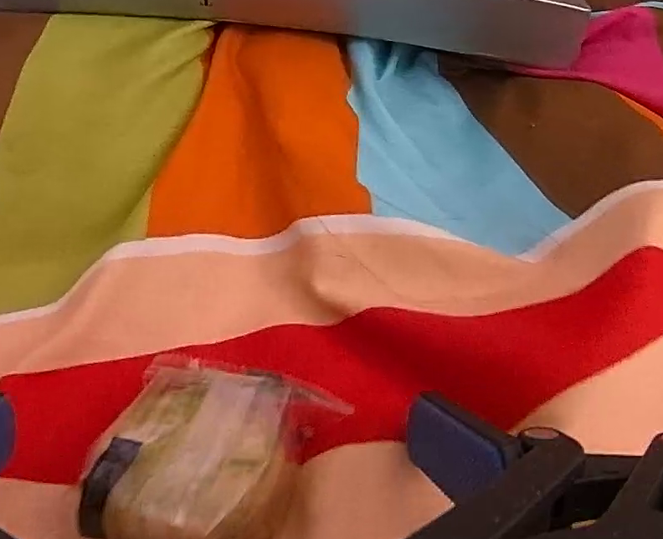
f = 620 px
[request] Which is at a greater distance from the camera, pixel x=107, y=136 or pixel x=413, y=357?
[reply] Pixel x=107, y=136.
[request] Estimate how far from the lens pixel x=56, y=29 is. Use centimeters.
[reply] 23.7 cm.
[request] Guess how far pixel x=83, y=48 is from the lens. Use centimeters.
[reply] 23.5 cm.
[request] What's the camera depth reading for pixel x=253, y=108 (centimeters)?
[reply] 23.9 cm.
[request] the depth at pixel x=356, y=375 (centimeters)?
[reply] 18.2 cm.
